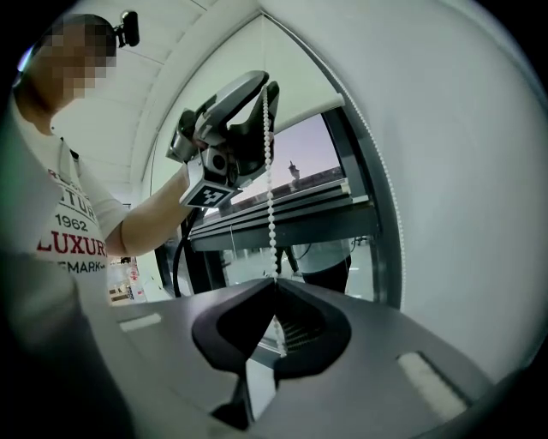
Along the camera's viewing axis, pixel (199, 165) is 129 millimetres out.
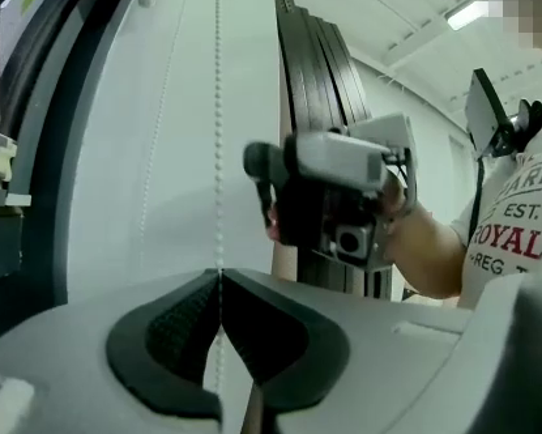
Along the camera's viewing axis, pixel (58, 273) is 129 millimetres out.
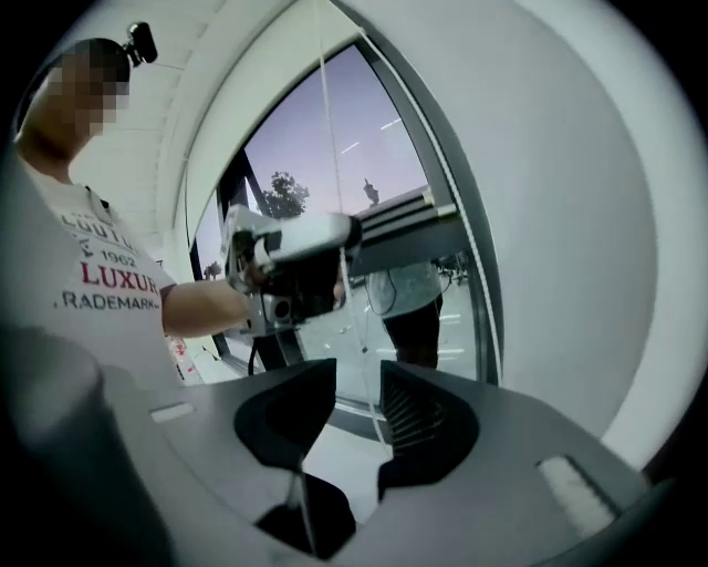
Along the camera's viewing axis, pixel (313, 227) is 119 millimetres out.
